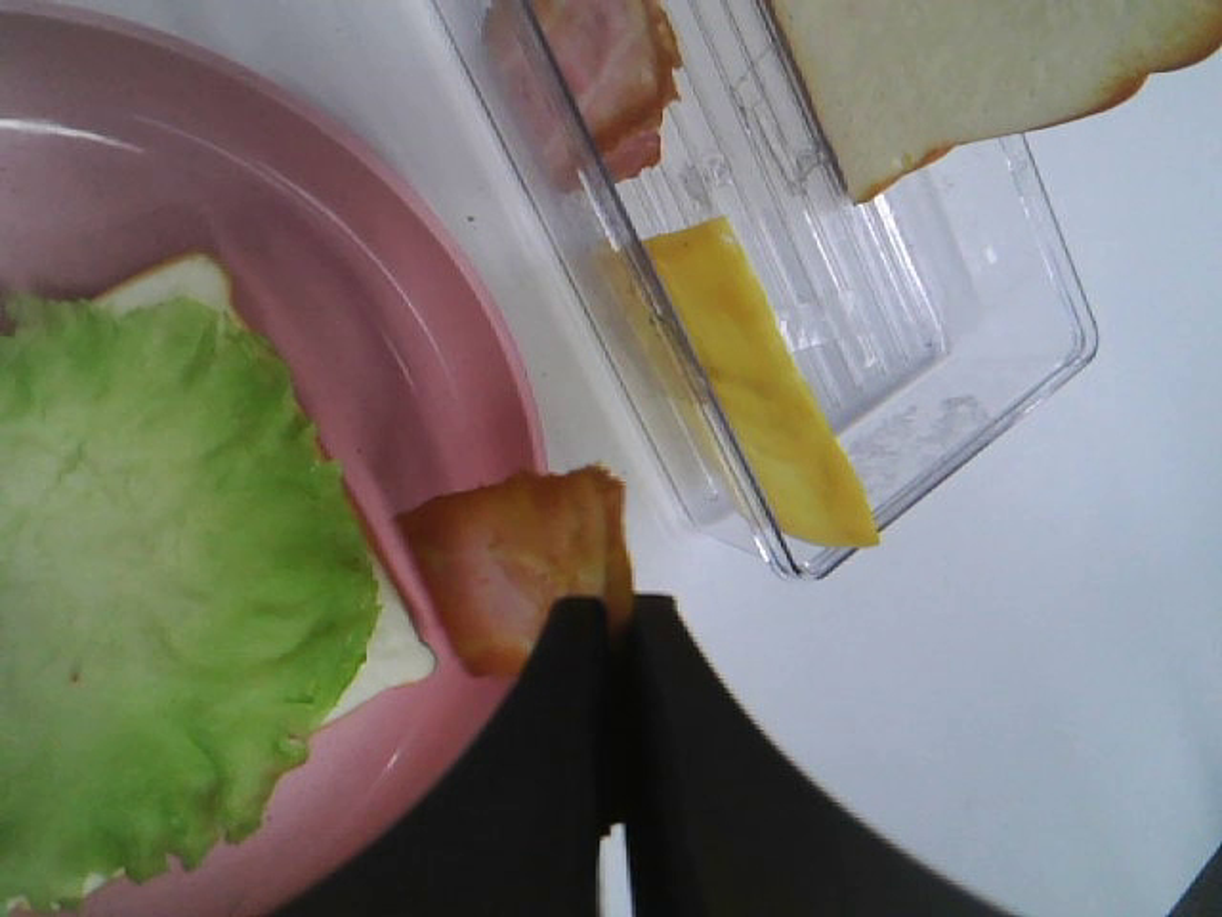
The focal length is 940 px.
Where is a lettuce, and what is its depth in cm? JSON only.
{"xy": [174, 595], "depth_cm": 19.3}
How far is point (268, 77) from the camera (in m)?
0.231
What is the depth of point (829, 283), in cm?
30.5
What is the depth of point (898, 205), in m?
0.316
